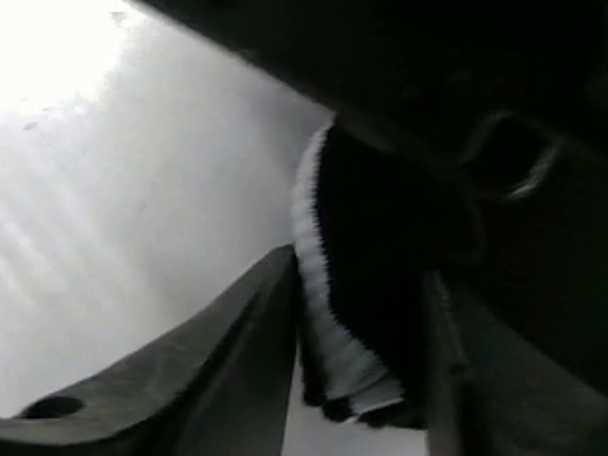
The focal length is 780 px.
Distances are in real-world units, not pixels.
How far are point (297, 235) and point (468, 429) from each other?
8.5 centimetres

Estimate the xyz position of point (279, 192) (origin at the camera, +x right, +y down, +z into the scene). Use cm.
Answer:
(-0.5, -0.7, 15.7)

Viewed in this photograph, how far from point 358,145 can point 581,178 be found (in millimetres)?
53

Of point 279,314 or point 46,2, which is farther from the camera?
point 46,2

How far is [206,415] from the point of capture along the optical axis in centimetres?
8.2

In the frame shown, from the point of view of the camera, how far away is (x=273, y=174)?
0.516ft

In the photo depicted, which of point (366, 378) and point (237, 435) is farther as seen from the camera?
point (366, 378)

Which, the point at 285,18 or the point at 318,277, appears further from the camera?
the point at 318,277

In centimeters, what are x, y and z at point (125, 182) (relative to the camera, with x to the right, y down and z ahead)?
(-3.3, -0.9, 15.1)

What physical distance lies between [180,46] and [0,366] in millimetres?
68

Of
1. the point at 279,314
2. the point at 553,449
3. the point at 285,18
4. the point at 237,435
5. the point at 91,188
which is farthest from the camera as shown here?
the point at 91,188

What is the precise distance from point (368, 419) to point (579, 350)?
0.046 m

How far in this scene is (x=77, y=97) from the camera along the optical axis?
0.494 ft

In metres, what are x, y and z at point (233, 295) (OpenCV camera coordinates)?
(-0.010, 0.010, 0.119)

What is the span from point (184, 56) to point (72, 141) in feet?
0.089

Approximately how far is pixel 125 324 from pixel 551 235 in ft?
0.283

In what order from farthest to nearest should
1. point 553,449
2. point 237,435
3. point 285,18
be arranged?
point 237,435 > point 285,18 > point 553,449

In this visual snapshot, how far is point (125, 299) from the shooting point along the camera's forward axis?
0.489 ft

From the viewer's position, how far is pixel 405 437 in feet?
0.518

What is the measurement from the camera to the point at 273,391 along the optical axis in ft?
0.400

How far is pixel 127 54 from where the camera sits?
0.153 meters

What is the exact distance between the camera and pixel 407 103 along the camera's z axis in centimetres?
6.1

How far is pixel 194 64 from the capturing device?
156 mm
